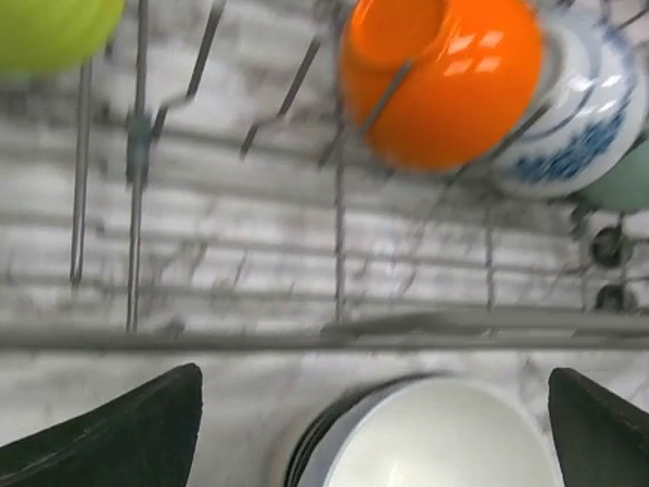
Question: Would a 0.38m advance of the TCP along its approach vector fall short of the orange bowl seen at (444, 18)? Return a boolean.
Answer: False

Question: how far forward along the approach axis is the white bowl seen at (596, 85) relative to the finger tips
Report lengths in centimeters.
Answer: 21.9cm.

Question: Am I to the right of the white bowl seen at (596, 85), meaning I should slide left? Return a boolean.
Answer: False

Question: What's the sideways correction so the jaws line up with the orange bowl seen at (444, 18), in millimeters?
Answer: 28mm to the right.

